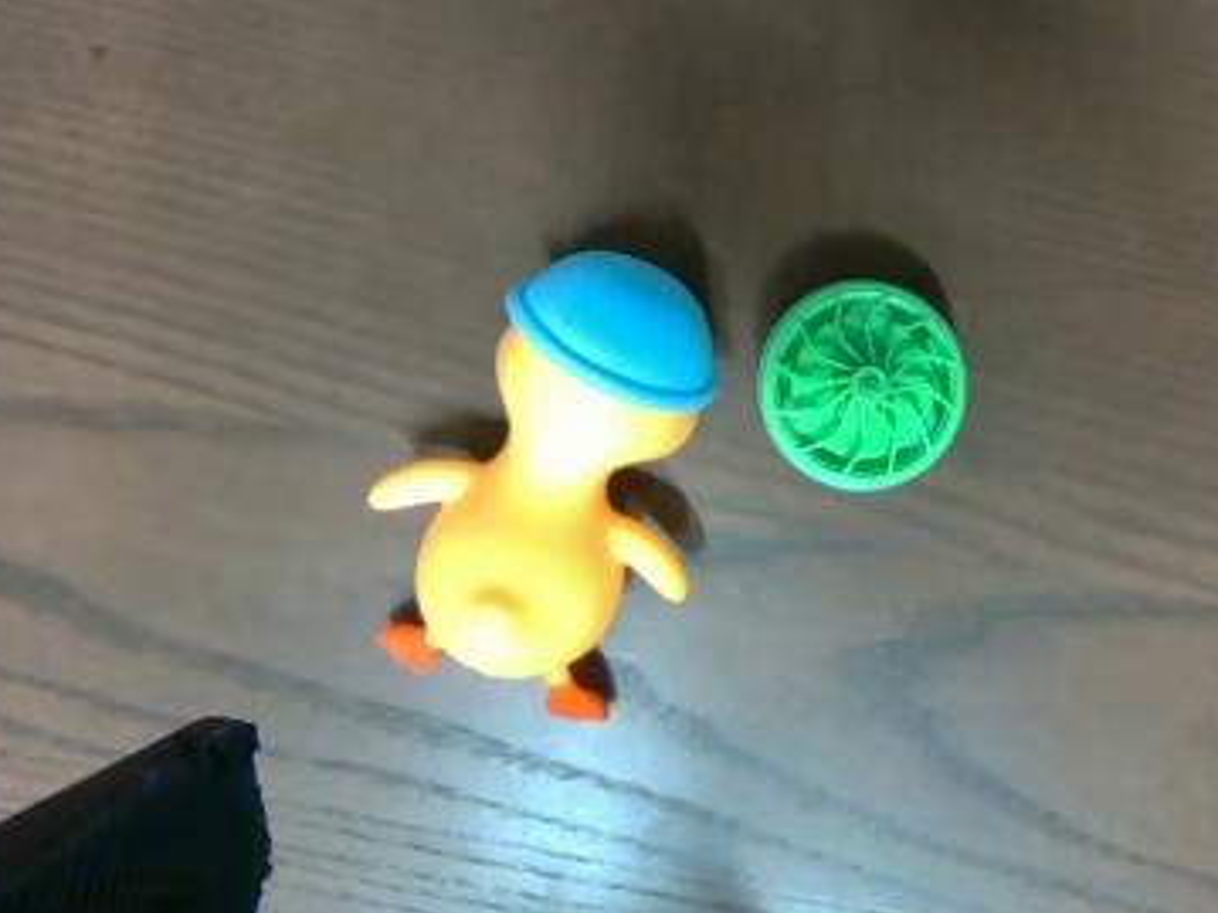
Suppose a toy car drives from the round green ribbed disc straight to the photo's left side. Does it have to cross the middle of the photo? -> yes
Which side edge of the image, right or left, would the round green ribbed disc reach if pushed sideways along the longest route out? -> left
